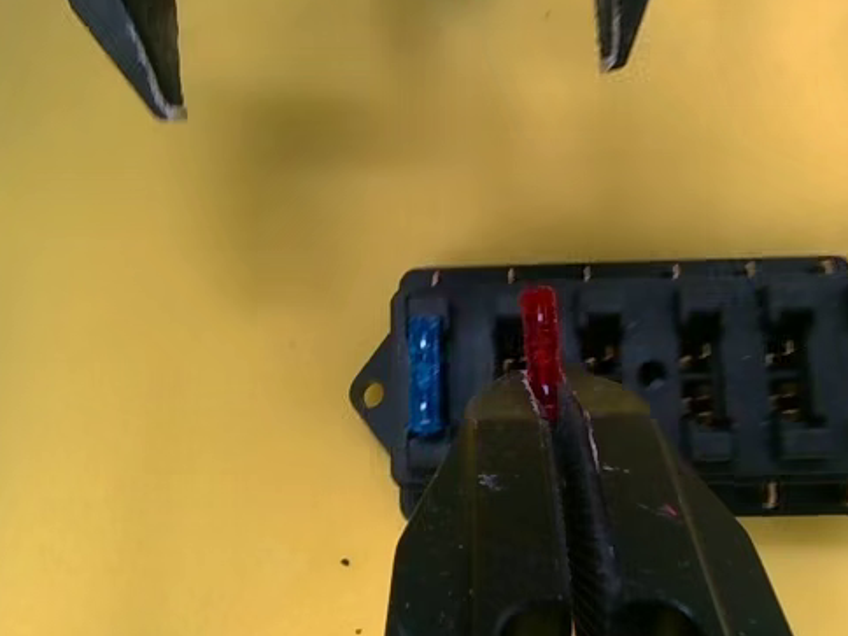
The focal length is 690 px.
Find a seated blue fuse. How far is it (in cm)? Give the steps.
Location: (424, 330)
Opposite edges: (424, 316), (426, 435)
Size in pixels = sqrt((426 - 424)^2 + (435 - 316)^2) = 119 px
True size ≈ 2.1 cm
Depth = focal length * true size / size in pixels = 690 * 2.1 / 119 = 12.2 cm
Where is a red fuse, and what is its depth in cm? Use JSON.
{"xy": [538, 300], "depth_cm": 10.9}
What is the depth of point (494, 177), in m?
0.152
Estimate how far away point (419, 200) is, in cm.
15.1
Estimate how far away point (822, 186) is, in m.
0.148
